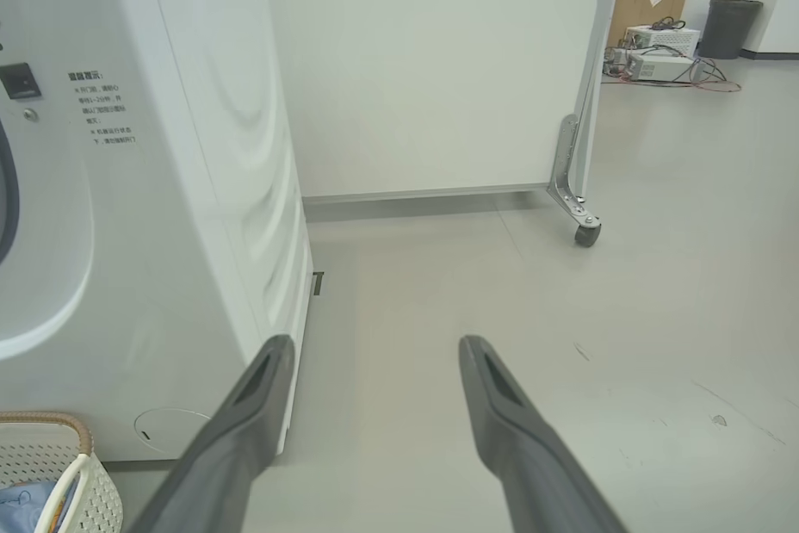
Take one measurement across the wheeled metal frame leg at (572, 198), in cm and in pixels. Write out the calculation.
Real span ≈ 24.7 cm
Edges: (559, 135), (582, 245)
Apparent span = √((582 − 559)² + (245 − 135)²) = 112 px
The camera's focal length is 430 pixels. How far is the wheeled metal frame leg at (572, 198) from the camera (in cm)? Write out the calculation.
Depth = focal length × real span ÷ apparent span = 430 × 24.7 ÷ 112 = 94.8 cm
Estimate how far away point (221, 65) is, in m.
0.375
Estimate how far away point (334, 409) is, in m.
0.614
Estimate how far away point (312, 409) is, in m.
0.616
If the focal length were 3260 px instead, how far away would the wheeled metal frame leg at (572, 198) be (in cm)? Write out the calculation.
Depth = focal length × real span ÷ apparent span = 3260 × 24.7 ÷ 112 = 718.9 cm
